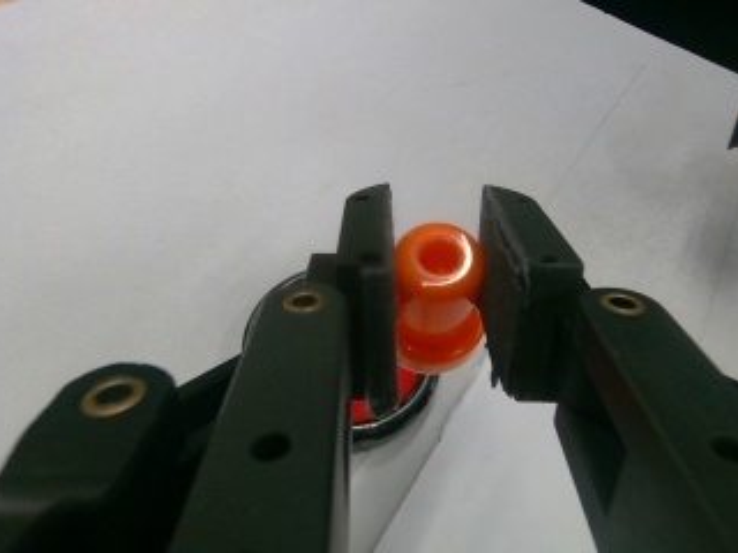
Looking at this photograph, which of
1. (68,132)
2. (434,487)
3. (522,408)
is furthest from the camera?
(68,132)

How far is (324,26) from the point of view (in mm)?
319

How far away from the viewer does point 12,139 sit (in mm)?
221

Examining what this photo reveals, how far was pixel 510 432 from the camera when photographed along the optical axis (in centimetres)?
17.4

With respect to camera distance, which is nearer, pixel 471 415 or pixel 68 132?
pixel 471 415

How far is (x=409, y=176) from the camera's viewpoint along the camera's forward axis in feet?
0.81

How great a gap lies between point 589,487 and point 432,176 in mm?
197

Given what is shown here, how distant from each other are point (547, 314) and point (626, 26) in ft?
1.38

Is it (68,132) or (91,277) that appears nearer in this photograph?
(91,277)

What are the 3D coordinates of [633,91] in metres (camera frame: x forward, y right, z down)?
(0.336, 0.185, -0.130)

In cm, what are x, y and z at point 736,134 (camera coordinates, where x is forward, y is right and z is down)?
(21.7, 16.9, -6.5)

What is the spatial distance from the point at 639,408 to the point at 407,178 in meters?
0.20

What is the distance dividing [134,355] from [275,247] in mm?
66

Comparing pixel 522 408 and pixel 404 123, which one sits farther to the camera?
pixel 404 123

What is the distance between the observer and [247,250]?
205 millimetres

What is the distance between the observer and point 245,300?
0.19m

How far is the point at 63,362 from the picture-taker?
0.546ft

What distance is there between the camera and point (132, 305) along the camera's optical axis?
0.18m

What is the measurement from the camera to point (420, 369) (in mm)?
109

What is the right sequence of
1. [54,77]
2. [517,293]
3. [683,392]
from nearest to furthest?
[683,392]
[517,293]
[54,77]

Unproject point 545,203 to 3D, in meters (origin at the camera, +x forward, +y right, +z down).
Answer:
(0.251, 0.091, -0.037)

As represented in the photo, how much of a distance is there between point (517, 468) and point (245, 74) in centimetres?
23.7

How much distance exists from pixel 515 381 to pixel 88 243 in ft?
0.57
